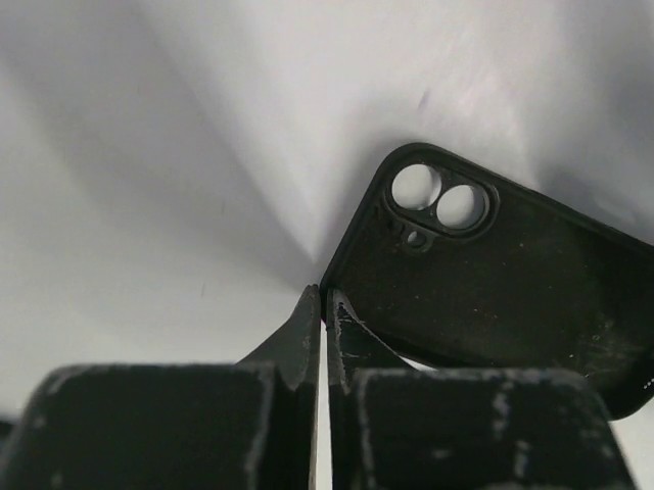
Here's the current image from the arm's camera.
(1) Has the spot at column 55, row 309 got more than 20 cm of space between it and the camera? Return a boolean.
Solution: false
(2) Has the black phone case @ column 501, row 276 got more than 6.7 cm of space between it and the camera? Return a boolean.
Solution: true
(3) Has the spot at column 295, row 298 got more than 30 cm of space between it and the camera? Return a boolean.
Solution: false
(4) Has the spot at column 192, row 21 got more than 30 cm of space between it and the camera? Return a boolean.
Solution: false
(5) Has the spot at column 273, row 155 got more than 8 cm of space between it and the camera? Return a boolean.
Solution: true
